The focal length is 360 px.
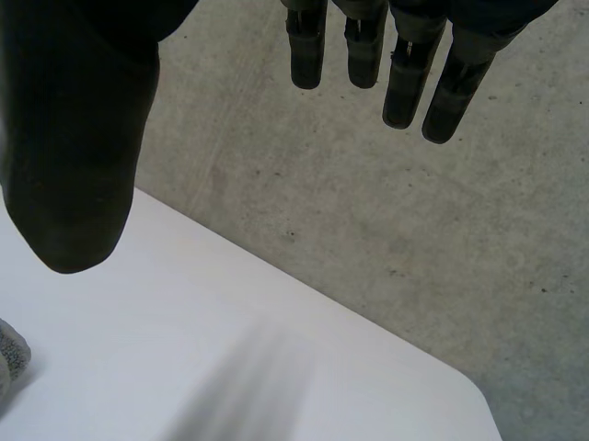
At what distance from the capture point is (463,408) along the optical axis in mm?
568

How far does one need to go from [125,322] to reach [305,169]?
0.399 meters

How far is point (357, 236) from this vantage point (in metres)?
0.677

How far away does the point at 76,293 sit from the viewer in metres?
0.418

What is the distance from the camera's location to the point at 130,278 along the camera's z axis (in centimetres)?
48.7

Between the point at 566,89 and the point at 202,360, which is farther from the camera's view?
the point at 566,89

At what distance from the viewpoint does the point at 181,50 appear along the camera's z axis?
68.5 centimetres

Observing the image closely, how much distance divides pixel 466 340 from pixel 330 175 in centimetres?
39.5

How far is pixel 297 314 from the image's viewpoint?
1.977 feet

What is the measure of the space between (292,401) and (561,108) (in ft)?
1.926

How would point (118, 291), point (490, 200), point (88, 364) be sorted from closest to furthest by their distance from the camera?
1. point (88, 364)
2. point (118, 291)
3. point (490, 200)

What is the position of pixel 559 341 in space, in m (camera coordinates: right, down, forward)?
(0.468, 0.217, 0.628)

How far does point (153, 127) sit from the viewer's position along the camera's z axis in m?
0.732

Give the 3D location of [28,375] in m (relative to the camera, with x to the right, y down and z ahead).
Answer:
(-0.226, 0.136, 0.309)

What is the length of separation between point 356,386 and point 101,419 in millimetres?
322

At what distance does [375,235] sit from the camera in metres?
0.669

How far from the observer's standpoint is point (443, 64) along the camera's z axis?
0.585 meters

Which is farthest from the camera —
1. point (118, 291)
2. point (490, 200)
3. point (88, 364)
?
point (490, 200)

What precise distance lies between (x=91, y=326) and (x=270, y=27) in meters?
0.549

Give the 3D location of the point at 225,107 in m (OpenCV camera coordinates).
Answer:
(-0.126, -0.210, 0.687)

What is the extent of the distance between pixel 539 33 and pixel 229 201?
58.7cm

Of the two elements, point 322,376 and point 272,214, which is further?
point 272,214

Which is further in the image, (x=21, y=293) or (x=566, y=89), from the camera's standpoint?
(x=566, y=89)
